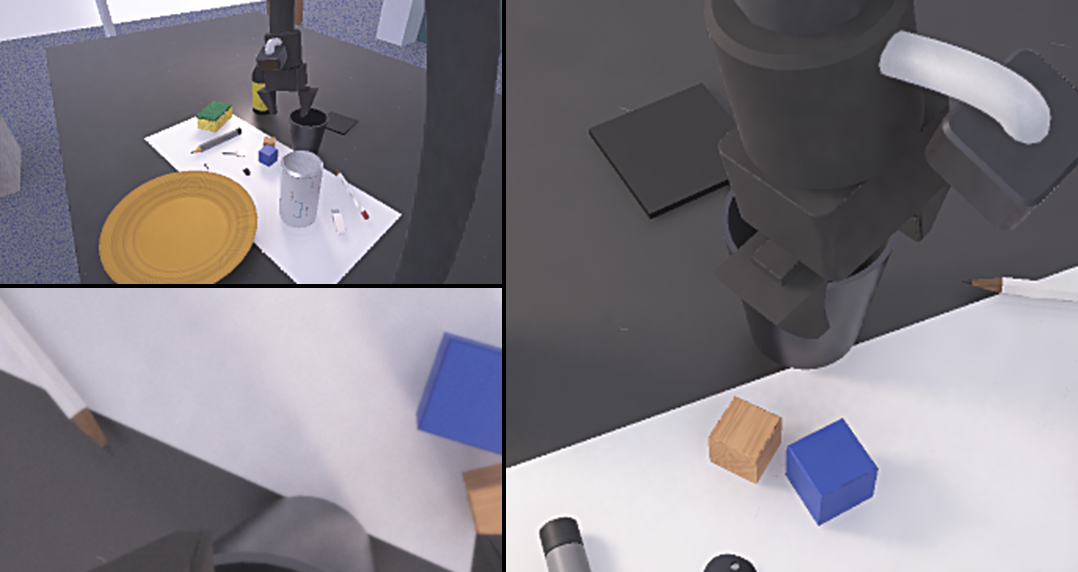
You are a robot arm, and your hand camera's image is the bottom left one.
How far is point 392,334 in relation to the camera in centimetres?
22.9

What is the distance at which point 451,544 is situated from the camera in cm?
23.9

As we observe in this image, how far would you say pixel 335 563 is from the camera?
6.77 inches

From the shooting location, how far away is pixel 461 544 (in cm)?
23.8

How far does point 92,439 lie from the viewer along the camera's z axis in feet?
0.88

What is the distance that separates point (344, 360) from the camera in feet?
0.77

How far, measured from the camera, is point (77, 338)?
0.847 feet
